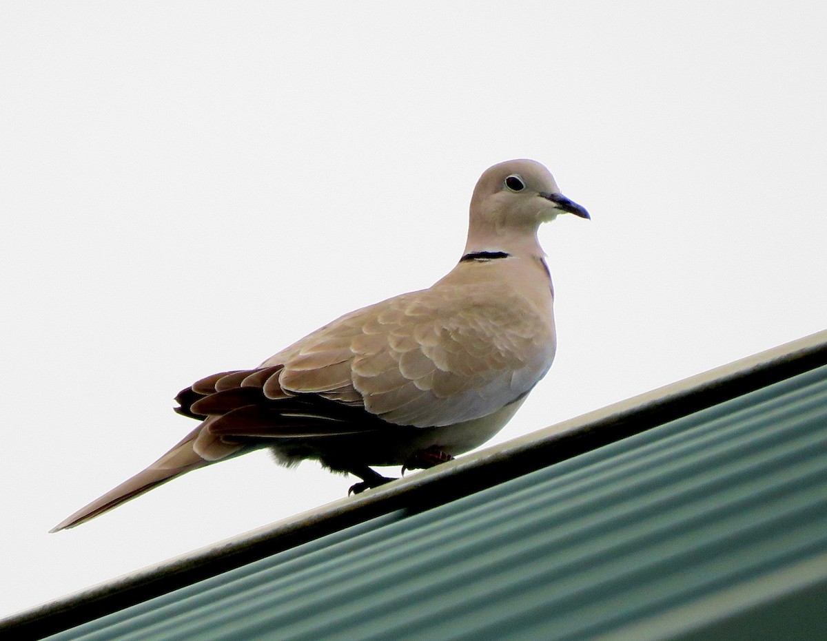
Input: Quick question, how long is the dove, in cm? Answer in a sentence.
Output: I'd put the dove at 30.0 cm.
